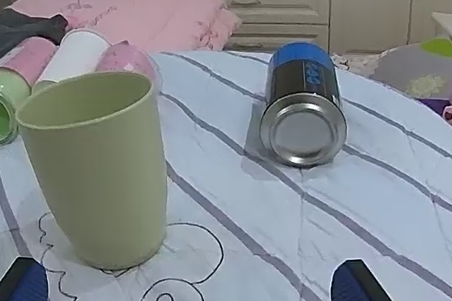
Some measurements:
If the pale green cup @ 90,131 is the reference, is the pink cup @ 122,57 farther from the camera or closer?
Farther.

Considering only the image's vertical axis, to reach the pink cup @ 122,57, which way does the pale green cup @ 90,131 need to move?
Up.

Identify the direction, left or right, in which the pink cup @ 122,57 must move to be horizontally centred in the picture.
Right.

